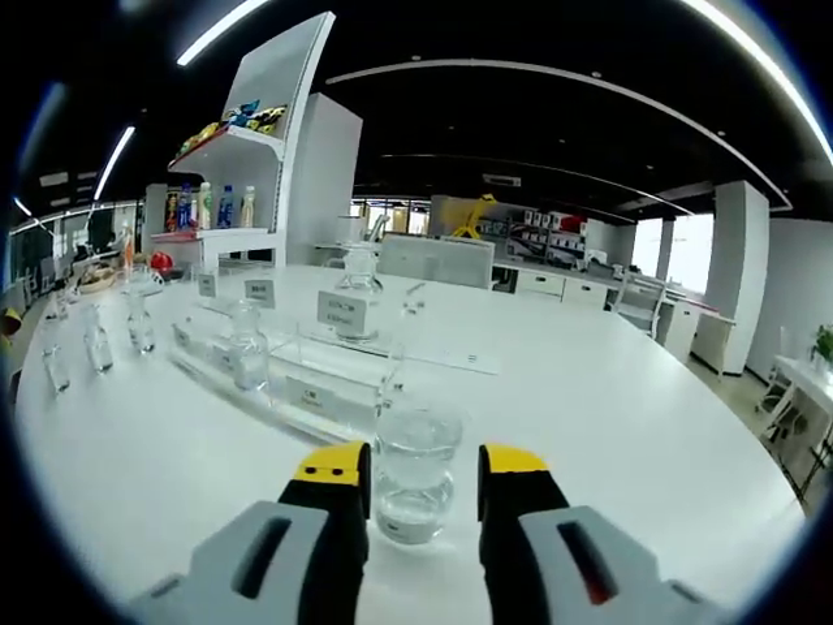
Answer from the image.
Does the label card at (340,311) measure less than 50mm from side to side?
Yes
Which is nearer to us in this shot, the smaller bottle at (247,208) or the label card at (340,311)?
label card
